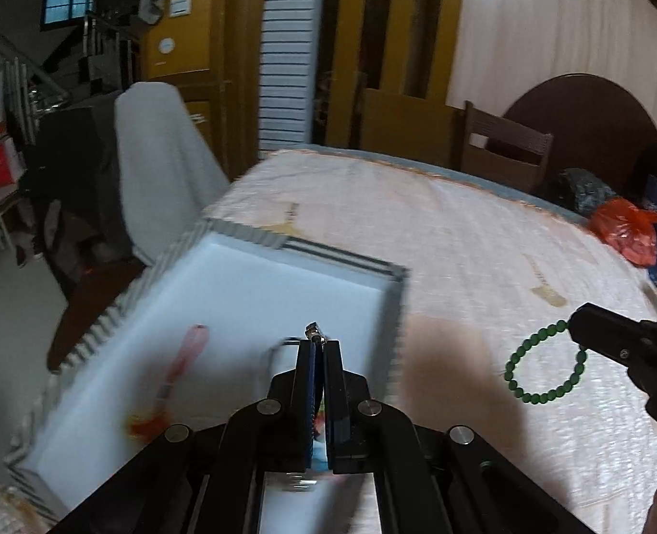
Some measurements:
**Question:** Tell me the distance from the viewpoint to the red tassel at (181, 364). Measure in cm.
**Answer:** About 20.7 centimeters

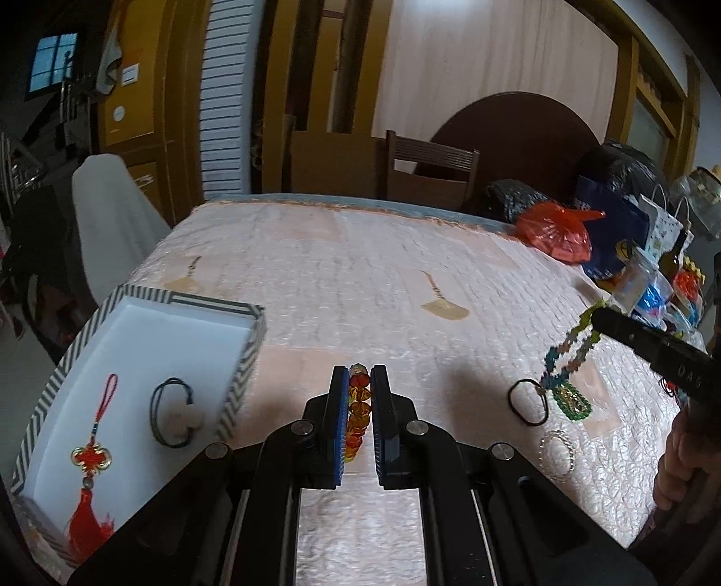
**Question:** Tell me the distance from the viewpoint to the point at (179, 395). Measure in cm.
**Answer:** About 21.7 centimeters

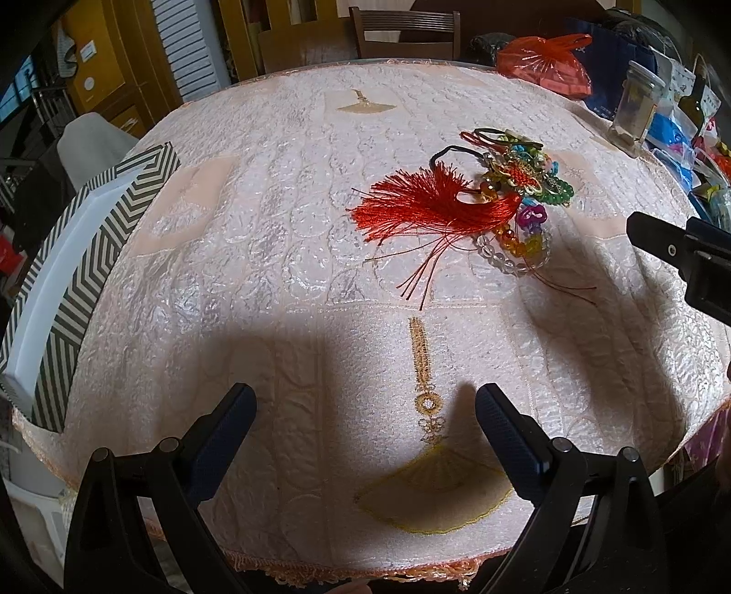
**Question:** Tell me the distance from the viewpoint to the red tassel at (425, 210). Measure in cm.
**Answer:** About 17.8 centimeters

